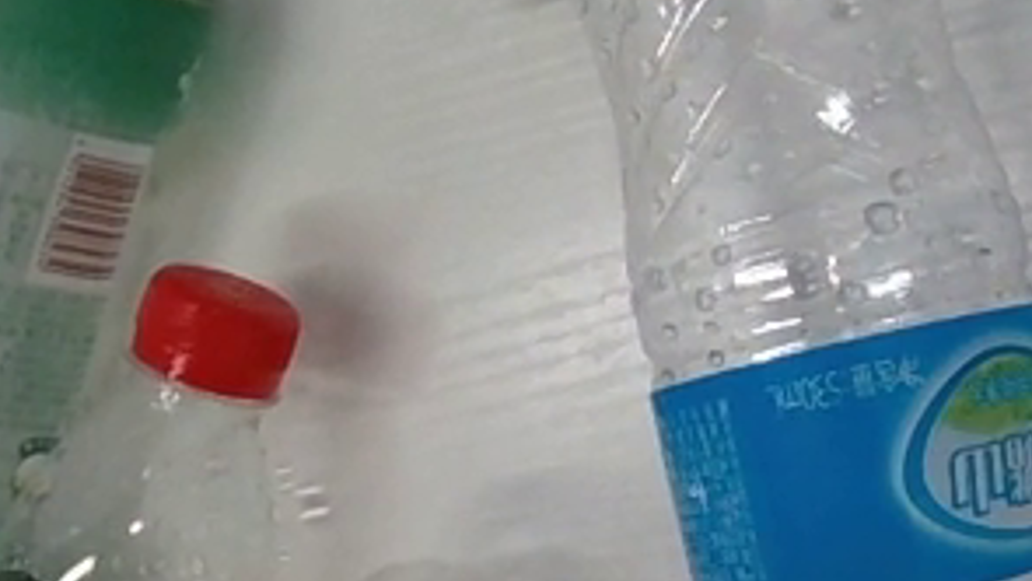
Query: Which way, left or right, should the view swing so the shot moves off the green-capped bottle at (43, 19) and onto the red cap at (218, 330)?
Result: right
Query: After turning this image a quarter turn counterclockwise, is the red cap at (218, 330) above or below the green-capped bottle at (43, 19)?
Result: above
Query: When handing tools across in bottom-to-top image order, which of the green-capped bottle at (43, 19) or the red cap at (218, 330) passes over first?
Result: the red cap
